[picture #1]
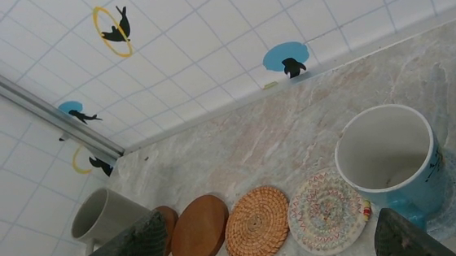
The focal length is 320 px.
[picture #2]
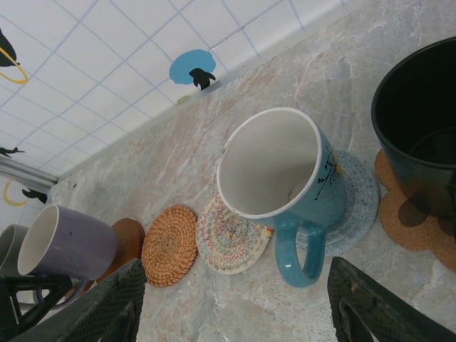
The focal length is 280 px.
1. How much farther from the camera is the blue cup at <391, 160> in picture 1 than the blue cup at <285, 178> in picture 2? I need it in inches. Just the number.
2.4
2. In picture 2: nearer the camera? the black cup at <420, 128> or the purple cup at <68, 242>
black cup
